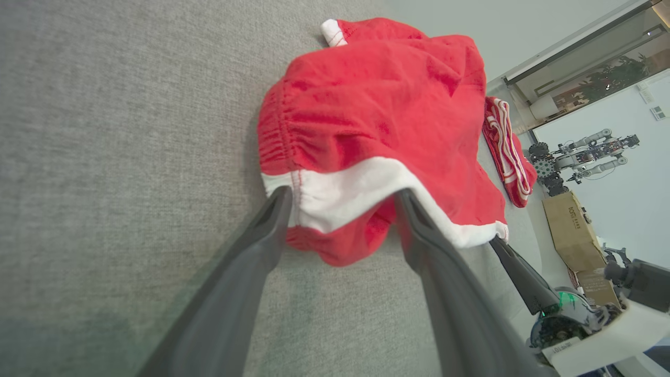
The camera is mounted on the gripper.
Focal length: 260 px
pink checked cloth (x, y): no pink checked cloth in this image
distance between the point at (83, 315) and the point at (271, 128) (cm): 9.1
